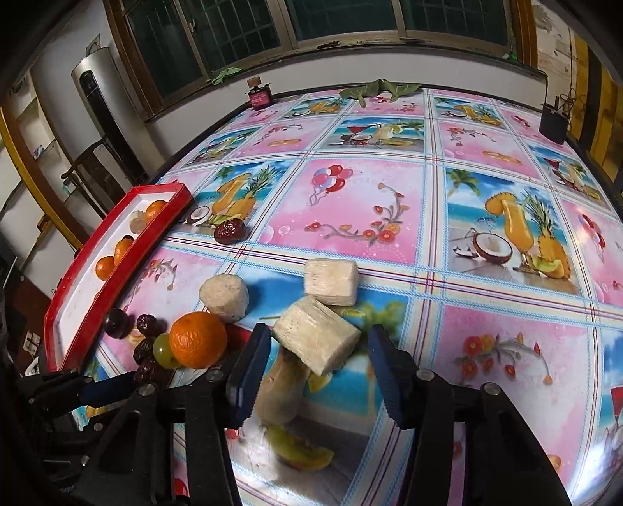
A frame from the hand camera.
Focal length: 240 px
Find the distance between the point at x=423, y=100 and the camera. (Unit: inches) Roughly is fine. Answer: Depth: 13 in.
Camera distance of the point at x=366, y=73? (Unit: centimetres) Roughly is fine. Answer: Maybe 88 cm.
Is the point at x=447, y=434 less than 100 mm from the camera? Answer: yes
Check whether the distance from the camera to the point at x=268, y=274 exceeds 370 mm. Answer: no
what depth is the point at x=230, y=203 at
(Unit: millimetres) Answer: About 239 mm.
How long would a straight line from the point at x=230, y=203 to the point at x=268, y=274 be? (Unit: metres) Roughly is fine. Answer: 0.12 m
